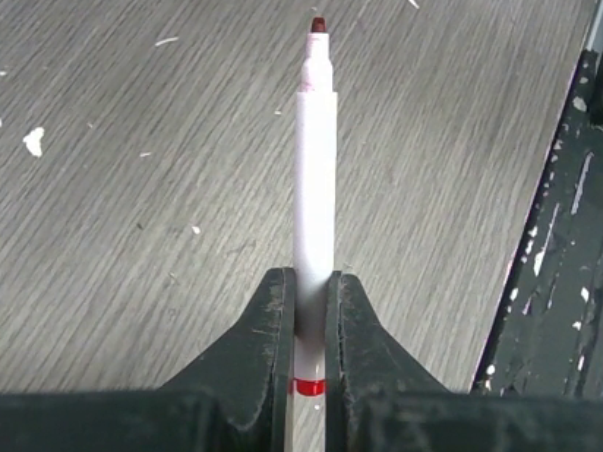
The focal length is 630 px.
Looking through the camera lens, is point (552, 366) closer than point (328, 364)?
No

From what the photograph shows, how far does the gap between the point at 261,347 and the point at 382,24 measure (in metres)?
0.228

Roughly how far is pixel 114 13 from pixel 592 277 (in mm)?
240

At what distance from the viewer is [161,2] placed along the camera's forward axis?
0.250 metres

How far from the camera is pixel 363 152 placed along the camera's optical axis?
26.7 centimetres

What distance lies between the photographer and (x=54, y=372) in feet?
0.659

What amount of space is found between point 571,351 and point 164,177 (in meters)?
0.191

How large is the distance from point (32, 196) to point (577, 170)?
0.814 feet

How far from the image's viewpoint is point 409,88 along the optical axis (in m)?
0.285

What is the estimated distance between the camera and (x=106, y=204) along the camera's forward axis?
0.221 m

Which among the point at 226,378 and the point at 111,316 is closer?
the point at 226,378

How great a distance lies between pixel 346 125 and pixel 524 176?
9.4cm

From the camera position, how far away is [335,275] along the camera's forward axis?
137mm

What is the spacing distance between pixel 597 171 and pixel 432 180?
0.102m

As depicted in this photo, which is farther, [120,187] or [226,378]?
[120,187]

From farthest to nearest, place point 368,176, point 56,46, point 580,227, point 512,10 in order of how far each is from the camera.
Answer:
point 512,10 > point 580,227 > point 368,176 > point 56,46

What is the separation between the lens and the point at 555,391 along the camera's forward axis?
27.1cm

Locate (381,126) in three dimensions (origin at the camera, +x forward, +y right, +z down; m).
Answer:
(0.274, 0.035, -0.043)

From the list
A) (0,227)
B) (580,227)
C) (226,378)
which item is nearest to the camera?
(226,378)

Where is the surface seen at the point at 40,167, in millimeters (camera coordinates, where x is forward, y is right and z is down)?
(216, -89, -20)

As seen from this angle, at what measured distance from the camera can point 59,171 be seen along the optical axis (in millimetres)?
218

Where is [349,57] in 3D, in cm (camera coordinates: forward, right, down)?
(27.7, 2.1, -7.4)

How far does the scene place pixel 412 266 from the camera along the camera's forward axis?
0.854ft
